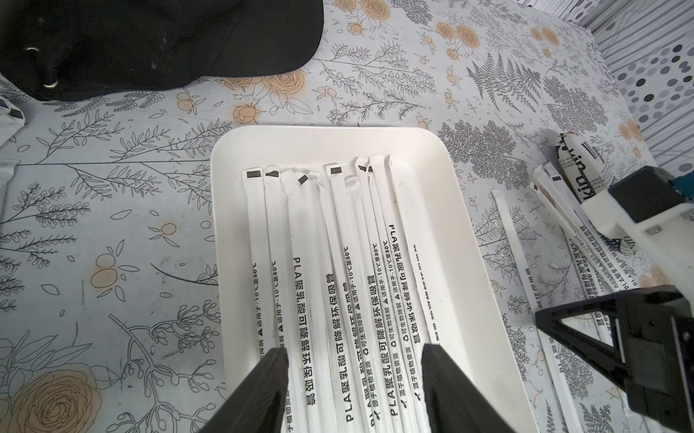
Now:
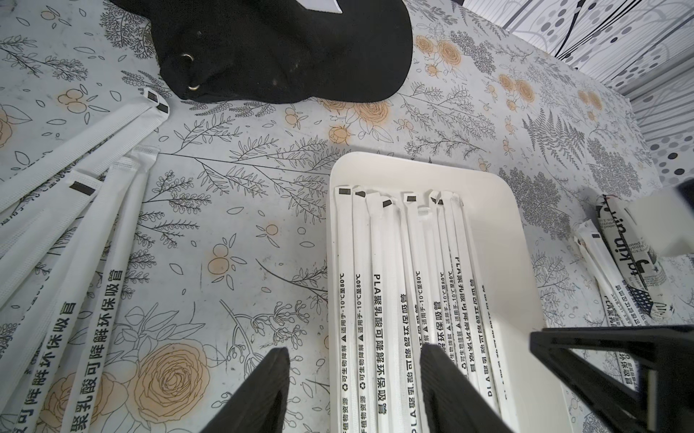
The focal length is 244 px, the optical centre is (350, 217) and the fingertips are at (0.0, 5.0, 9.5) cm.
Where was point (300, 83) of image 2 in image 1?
[180, 60]
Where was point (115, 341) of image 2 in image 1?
out of view
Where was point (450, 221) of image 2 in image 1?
[383, 187]
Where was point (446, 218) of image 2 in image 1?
[377, 185]
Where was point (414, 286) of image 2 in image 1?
[342, 263]
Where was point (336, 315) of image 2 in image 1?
[249, 309]
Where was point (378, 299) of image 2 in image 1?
[300, 284]
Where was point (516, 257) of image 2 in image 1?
[455, 213]
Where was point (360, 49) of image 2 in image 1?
[254, 14]
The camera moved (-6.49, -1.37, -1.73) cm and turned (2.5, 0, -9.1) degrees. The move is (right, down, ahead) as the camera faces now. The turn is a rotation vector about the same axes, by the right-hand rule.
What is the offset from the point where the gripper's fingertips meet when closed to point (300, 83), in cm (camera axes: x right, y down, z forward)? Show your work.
Match in image 1: (180, 60)
Lens distortion: small
Corrected for the turn = (180, 60) rotated by (-2.5, 0, 9.1) degrees = (210, 51)
Parallax in x = 210 - 300 = -90 px
Pixels from centre = 210 - 350 = -140 px
Depth = (focal length · move right - pixels from centre · move ahead) / parallax = (244 · (-6.49) - (-140) · (-1.73)) / (-90) = (-1583.56 - 242.2) / (-90) = -1825.76 / (-90) = 20.3 cm
Right of the camera ≈ -4.1 cm
Down from the camera ≈ -10.5 cm
Offset = (right, down, depth) - fingertips = (-4.1, -10.5, 20.3) - (0.0, 5.0, 9.5) = (-4.1, -15.5, 10.8) cm
Between the fingers? no
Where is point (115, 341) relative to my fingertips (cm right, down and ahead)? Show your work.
Match in image 1: out of view, so can't triangulate
Depth by eye ≈ 13.6 cm
Right of the camera ≈ -13.1 cm
Down from the camera ≈ 6.5 cm
Offset = (right, down, depth) - fingertips = (-13.1, 6.5, 13.6) - (0.0, 5.0, 9.5) = (-13.1, 1.5, 4.1) cm
Between the fingers? no
